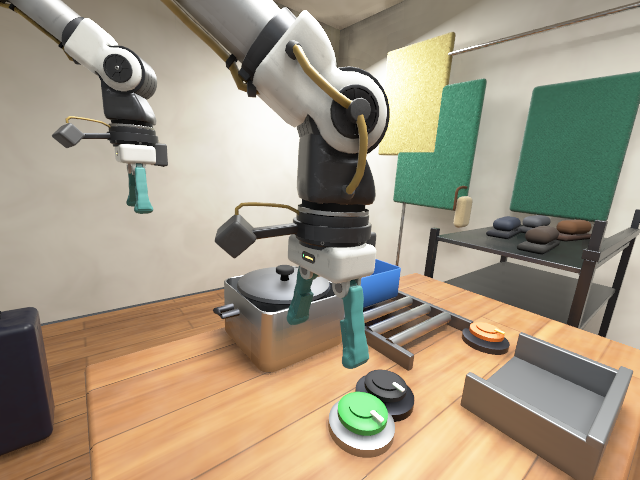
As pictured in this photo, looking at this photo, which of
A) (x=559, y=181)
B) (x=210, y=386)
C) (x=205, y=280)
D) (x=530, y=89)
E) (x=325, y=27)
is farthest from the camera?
(x=325, y=27)

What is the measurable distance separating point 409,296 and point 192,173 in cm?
230.6

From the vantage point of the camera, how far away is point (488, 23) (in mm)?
2119

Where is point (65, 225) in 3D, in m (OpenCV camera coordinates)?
(-1.817, -0.104, 2.161)

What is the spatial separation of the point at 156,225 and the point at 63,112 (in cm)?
95.5

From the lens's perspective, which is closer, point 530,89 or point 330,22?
point 530,89

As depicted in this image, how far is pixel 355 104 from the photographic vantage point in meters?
0.206

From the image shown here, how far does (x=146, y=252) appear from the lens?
252.4cm

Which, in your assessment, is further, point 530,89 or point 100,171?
point 100,171

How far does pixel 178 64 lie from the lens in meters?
2.380

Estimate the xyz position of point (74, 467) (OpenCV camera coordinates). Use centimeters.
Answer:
(-97.2, 90.0, 119.8)

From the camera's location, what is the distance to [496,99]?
2128 millimetres

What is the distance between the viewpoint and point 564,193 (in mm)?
1730

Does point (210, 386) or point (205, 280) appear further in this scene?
point (205, 280)

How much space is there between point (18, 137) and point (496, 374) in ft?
9.134

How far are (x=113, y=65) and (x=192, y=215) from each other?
242.1 centimetres

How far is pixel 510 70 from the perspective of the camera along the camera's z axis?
6.706ft

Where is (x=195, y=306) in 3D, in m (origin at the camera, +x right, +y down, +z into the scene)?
(-1.063, 0.568, 2.585)

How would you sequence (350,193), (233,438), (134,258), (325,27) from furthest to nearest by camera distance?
(325,27) > (134,258) > (233,438) > (350,193)

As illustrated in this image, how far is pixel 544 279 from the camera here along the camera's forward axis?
5.176 ft

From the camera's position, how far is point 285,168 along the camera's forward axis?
10.416ft

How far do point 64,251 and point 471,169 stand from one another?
2.976 metres

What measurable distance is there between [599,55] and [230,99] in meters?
2.567
